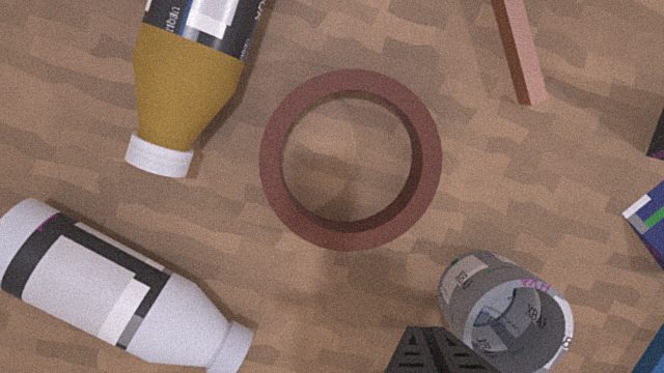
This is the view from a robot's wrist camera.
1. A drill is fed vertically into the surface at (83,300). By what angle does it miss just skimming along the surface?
86°.
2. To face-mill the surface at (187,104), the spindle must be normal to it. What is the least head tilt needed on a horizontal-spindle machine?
57°.
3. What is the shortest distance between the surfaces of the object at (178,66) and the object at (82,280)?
4.5 centimetres.
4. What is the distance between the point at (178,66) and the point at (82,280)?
11.3 centimetres.
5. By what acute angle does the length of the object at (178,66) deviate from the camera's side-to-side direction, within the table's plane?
69°.
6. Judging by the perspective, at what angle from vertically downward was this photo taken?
12°.
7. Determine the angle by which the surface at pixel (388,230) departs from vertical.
89°.
